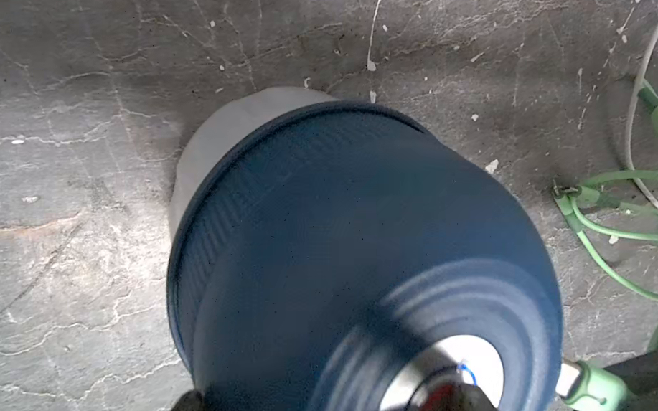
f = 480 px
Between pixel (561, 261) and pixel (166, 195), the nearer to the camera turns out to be pixel (166, 195).
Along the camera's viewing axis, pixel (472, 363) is 3.7 inches out.
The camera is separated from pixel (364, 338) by 3.3 inches.
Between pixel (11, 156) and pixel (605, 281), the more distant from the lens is pixel (605, 281).
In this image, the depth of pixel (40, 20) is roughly 5.7 inches.
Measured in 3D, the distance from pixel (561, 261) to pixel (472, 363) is 8.4 inches.
